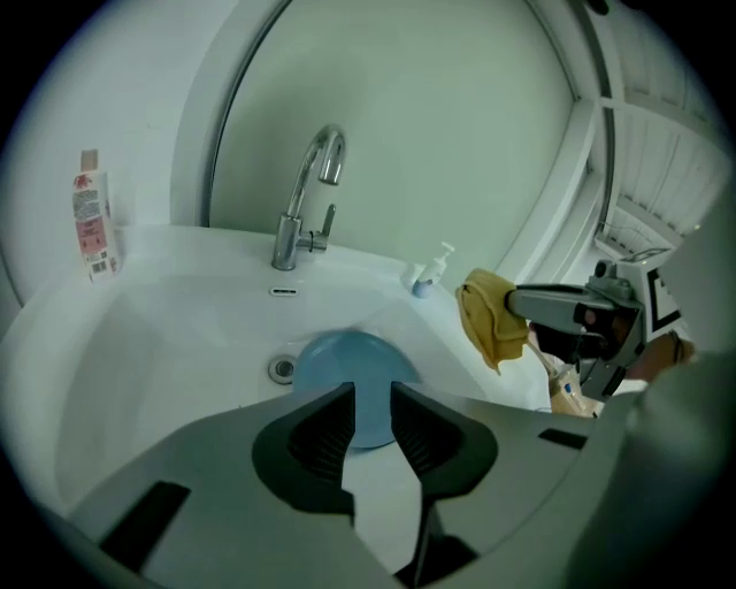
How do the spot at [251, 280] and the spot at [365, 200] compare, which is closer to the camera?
the spot at [251, 280]
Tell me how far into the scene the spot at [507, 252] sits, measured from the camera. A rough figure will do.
about 42 in
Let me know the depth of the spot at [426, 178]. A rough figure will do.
about 21 in
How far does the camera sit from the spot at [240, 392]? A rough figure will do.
about 9 in
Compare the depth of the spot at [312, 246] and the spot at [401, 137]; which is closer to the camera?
the spot at [312, 246]
